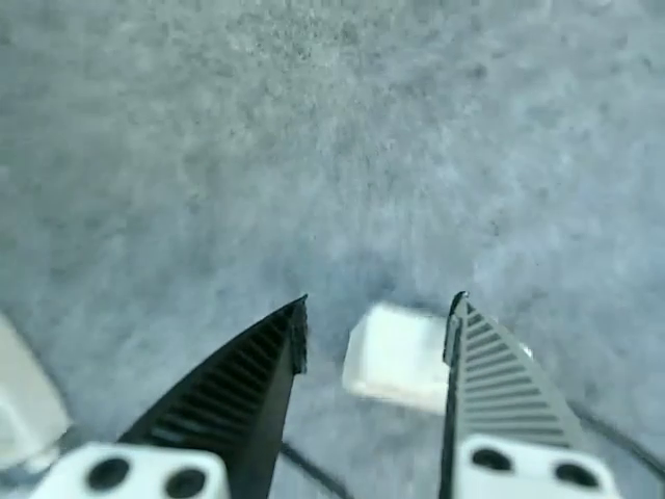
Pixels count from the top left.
Distance (the spot at pixel (290,313), the white outlet socket @ (400,357)) (centimeters): 4.1
spatial distance the spot at pixel (557,93) to the spot at pixel (525,72) (centimeters): 1.0
the spot at pixel (556,338) depth value (centimeters): 14.4
depth reading for the white outlet socket @ (400,357) (centimeters): 14.4
